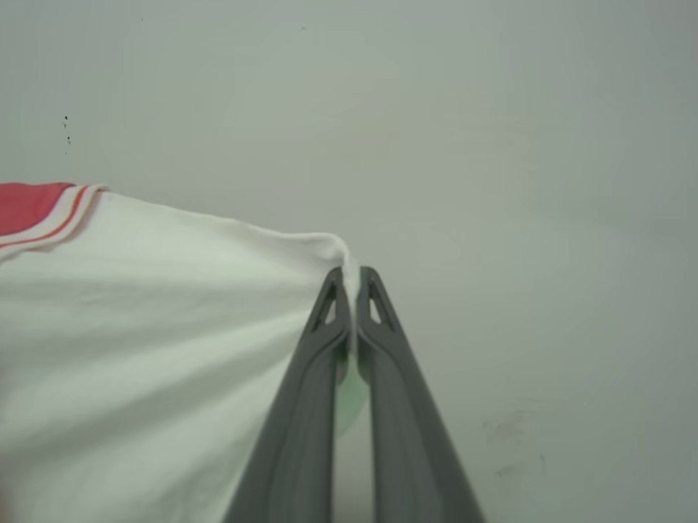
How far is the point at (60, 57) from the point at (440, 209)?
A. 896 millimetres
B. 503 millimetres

B

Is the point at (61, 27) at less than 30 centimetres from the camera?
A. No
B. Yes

A

